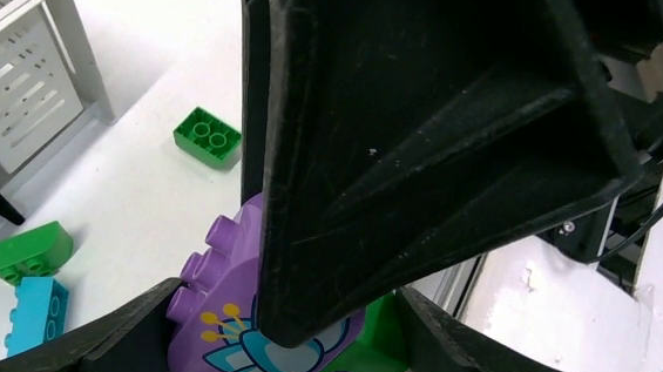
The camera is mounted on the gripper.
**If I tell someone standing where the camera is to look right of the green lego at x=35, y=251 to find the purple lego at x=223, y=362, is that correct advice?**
yes

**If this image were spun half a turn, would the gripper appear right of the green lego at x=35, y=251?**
no

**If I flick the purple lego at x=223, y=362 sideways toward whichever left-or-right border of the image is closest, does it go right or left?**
left

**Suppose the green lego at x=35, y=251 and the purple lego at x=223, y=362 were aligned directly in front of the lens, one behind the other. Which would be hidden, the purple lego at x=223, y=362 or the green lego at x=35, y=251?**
the green lego

